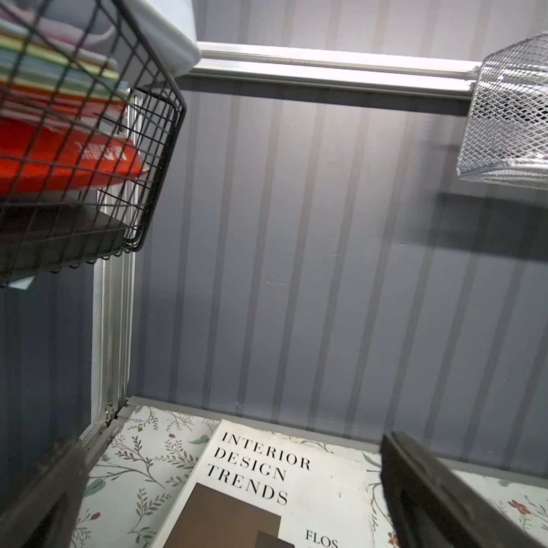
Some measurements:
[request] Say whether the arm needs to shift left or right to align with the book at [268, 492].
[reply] right
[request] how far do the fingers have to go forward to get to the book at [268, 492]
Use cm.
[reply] about 10.7 centimetres
